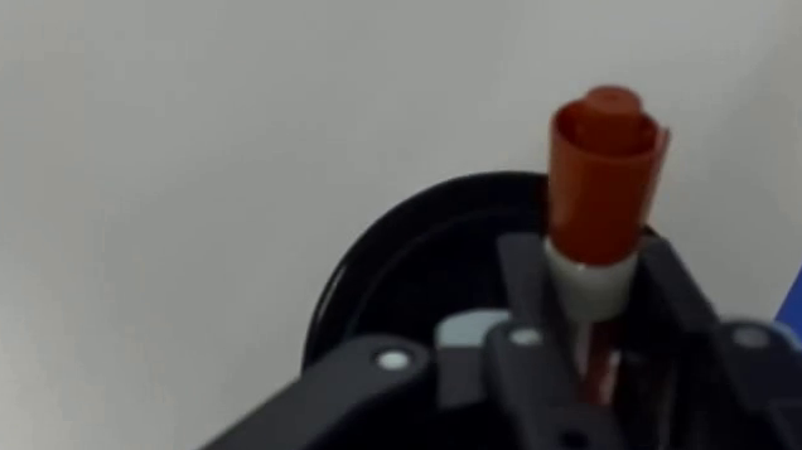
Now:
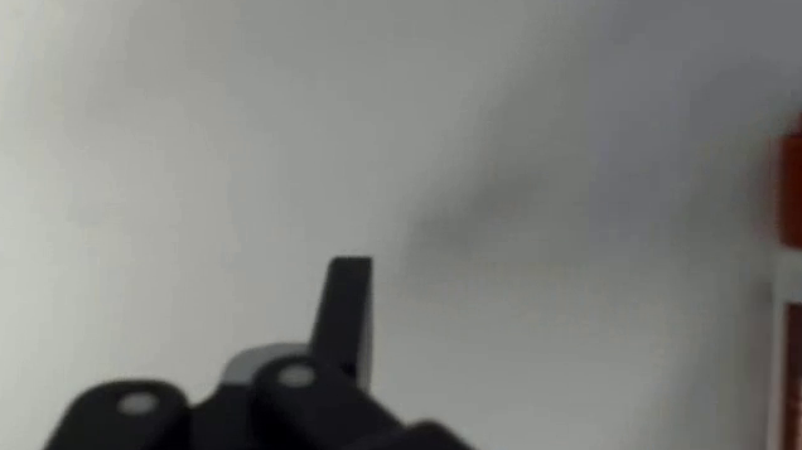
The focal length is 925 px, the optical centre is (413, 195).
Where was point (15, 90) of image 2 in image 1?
out of view
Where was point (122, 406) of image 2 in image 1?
on the gripper
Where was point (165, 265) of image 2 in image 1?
out of view
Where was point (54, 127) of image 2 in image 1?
out of view
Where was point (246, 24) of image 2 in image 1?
out of view
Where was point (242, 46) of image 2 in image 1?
out of view
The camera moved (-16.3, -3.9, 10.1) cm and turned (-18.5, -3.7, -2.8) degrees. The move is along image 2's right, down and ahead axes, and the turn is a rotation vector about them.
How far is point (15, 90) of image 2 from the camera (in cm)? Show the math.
Same point in image 1: out of view, so can't triangulate
Estimated depth ≈ 19.1 cm
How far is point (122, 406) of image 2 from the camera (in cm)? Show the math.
Same point in image 1: it moves with the camera, so can't triangulate
Estimated depth ≈ 10.9 cm
